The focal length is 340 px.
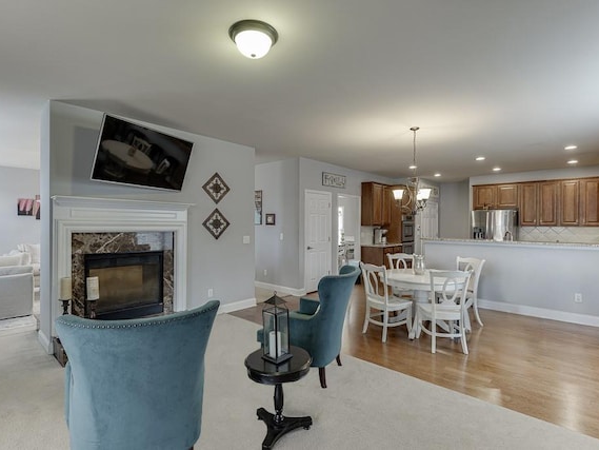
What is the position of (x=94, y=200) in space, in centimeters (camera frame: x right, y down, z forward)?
(-221, -26, 357)

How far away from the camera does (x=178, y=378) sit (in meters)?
1.57

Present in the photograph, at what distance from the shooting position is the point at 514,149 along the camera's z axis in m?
5.40

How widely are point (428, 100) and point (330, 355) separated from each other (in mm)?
2608

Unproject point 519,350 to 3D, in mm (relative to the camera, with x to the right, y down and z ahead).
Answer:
(2405, 1370, 3714)

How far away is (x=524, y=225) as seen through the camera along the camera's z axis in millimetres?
7615

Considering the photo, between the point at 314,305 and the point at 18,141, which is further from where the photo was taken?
the point at 18,141

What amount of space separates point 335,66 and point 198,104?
62.4 inches

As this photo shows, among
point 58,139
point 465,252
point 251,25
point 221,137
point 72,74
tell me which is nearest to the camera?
point 251,25

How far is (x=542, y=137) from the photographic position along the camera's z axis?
4713 millimetres

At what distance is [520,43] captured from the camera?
7.58 feet

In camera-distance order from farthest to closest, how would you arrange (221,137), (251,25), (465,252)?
(465,252) → (221,137) → (251,25)

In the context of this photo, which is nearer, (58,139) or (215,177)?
(58,139)

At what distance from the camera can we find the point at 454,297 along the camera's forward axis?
3.76 metres

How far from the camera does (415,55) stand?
248cm

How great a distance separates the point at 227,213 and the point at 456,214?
7.39 metres

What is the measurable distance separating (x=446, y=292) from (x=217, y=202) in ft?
10.8

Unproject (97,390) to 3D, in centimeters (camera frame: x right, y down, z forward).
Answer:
(-89, 72, 146)

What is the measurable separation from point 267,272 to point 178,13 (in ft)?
17.3

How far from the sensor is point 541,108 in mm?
3545

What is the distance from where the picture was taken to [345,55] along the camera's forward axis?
8.13 feet

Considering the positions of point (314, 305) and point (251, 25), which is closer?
point (251, 25)

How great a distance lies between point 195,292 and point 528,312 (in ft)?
16.4
